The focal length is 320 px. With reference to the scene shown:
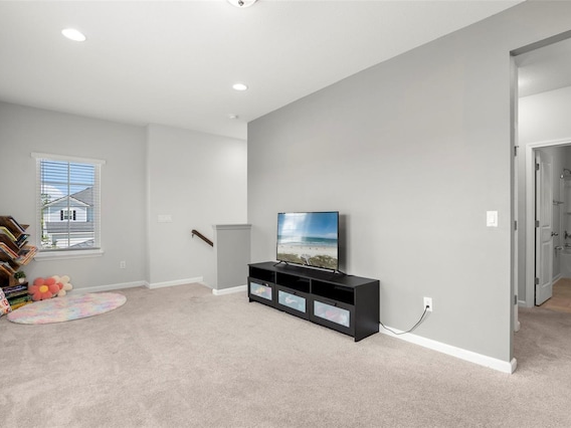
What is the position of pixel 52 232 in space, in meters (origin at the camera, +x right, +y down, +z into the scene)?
(-3.34, 0.27, 4.71)

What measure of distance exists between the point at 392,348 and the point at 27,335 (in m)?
3.41

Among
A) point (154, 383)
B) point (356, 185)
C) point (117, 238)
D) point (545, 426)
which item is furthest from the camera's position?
point (117, 238)

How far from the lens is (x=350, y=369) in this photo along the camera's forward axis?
235 cm

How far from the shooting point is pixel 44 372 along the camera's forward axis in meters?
2.40

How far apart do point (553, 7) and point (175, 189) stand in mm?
5112

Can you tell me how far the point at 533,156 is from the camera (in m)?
3.88

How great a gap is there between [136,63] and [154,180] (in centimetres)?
243

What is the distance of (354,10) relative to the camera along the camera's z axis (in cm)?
233

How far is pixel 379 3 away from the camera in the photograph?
2.25 m

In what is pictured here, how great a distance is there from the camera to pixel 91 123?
5.00 meters

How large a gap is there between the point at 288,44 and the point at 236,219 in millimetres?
4044

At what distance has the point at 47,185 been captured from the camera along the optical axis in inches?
184

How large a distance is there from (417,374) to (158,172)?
4692 mm

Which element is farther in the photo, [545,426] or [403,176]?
[403,176]

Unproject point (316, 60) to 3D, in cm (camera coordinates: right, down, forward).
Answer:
(30, -148, 310)

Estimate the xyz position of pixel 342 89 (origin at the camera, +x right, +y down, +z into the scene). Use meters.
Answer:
(0.63, -1.37, 3.54)

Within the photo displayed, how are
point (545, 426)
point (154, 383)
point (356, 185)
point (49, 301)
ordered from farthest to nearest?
point (49, 301) → point (356, 185) → point (154, 383) → point (545, 426)

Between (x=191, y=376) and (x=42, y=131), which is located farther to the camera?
(x=42, y=131)

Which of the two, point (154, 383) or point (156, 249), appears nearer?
point (154, 383)

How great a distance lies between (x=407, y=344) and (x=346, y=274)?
2.94ft

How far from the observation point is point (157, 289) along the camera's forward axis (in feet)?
16.7

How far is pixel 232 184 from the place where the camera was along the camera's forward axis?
6.30m
